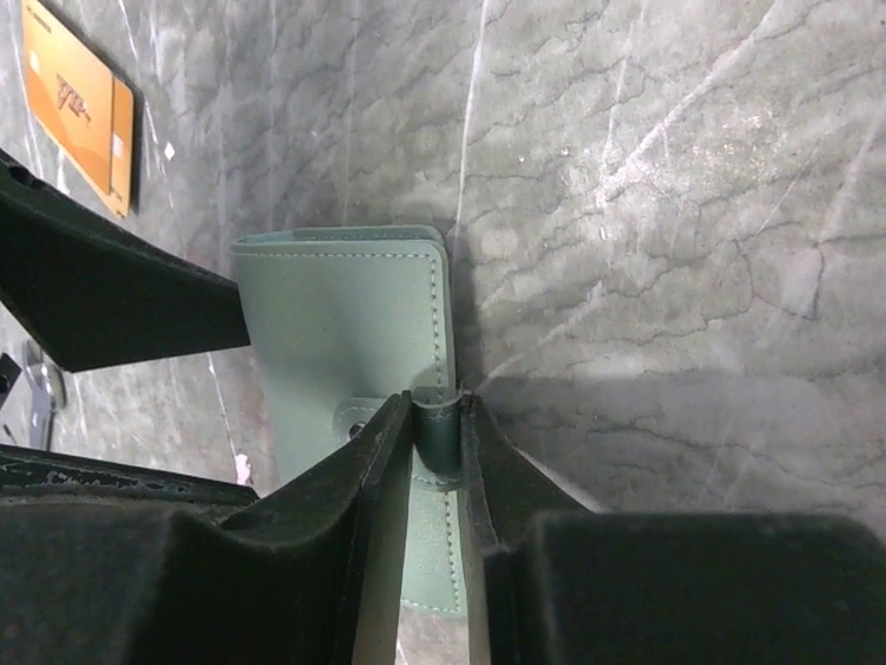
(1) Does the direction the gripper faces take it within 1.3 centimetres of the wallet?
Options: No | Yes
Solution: No
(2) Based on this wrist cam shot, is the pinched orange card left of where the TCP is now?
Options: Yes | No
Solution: Yes
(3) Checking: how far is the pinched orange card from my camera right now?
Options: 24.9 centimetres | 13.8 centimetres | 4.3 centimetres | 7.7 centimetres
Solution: 24.9 centimetres
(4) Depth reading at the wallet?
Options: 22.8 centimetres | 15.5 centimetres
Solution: 15.5 centimetres
